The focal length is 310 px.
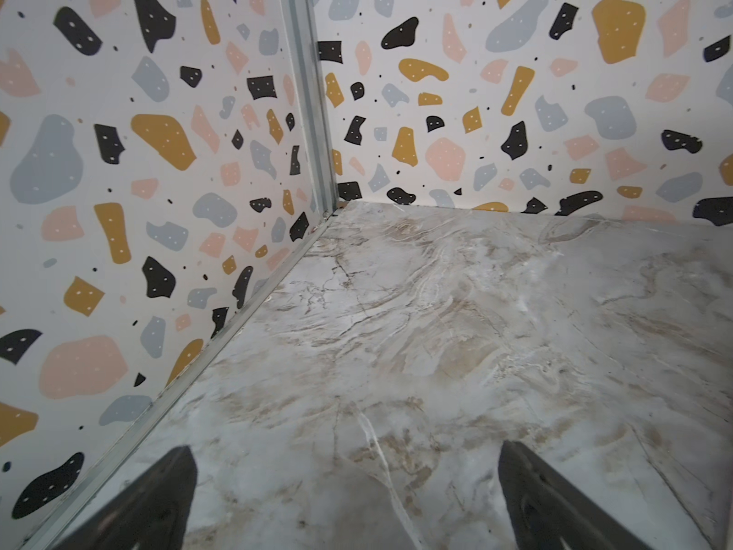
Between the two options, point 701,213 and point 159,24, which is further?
point 701,213

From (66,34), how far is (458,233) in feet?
1.342

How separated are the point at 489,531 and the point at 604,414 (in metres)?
0.113

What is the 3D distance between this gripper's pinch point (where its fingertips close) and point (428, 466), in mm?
131

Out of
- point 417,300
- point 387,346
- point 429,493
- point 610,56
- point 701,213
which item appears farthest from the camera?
point 701,213

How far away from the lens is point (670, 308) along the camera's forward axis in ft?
0.939

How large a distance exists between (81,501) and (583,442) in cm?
35.3

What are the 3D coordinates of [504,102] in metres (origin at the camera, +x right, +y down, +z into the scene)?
(0.176, -0.206, 0.419)

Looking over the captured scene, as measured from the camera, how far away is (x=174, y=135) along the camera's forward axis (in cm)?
30.2

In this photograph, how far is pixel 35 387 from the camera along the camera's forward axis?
0.217 meters

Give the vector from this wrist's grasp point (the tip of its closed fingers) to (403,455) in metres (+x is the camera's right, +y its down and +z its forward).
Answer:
(0.031, 0.059, 0.113)

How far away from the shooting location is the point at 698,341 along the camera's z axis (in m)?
0.257

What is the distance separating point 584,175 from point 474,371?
33.3 cm

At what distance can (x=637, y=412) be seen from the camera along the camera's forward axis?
216 mm

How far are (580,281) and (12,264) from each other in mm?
479

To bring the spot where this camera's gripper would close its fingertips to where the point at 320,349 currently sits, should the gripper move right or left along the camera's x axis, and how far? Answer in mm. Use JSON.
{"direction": "left", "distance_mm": 38}

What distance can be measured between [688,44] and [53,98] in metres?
0.574

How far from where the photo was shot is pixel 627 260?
34.4 cm

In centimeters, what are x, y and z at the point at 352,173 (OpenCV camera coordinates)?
(-2.7, -16.4, 54.4)

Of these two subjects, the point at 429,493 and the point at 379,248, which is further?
the point at 379,248

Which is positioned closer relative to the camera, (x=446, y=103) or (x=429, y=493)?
(x=429, y=493)

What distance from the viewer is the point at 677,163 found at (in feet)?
1.294

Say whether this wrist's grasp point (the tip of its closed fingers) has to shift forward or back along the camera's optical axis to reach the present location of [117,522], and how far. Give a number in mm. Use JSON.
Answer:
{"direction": "back", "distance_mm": 29}

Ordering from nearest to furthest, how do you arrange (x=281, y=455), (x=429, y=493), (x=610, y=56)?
1. (x=429, y=493)
2. (x=281, y=455)
3. (x=610, y=56)

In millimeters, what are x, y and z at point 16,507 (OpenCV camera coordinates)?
(-268, 165, 210)

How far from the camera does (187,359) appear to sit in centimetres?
34.1

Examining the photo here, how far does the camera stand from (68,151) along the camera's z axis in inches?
8.90
